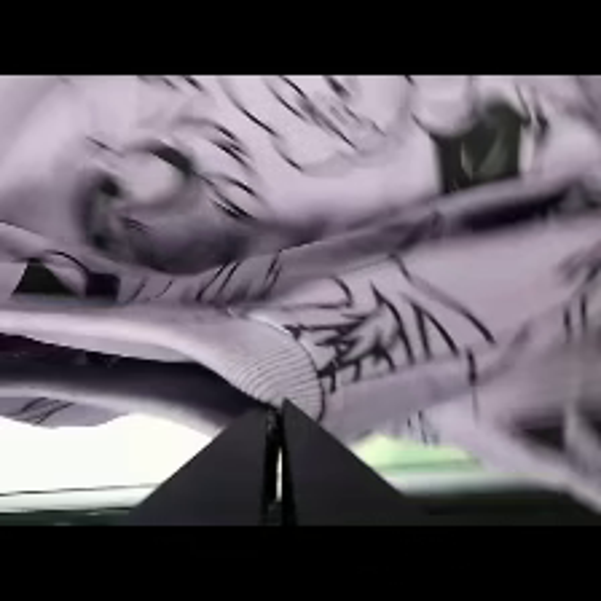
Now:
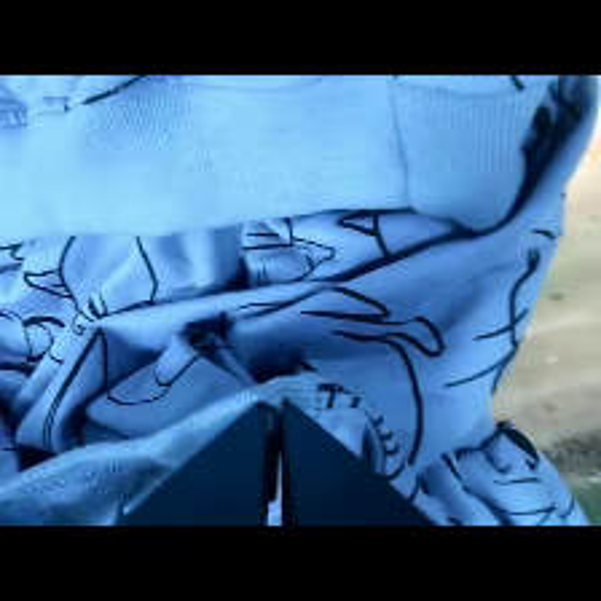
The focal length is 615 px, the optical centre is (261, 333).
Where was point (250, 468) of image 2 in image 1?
on the gripper
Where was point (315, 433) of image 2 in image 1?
on the gripper
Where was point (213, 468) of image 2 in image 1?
on the gripper
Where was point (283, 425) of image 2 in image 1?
on the gripper
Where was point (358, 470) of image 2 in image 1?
on the gripper
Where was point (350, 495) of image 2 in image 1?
on the gripper
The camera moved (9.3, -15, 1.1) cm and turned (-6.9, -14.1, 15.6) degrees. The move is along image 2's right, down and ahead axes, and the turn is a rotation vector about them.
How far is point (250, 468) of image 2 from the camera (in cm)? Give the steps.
In image 1: it moves with the camera, so can't triangulate
Depth ≈ 14.8 cm
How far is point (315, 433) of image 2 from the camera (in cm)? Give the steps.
In image 1: it moves with the camera, so can't triangulate
Depth ≈ 17.0 cm
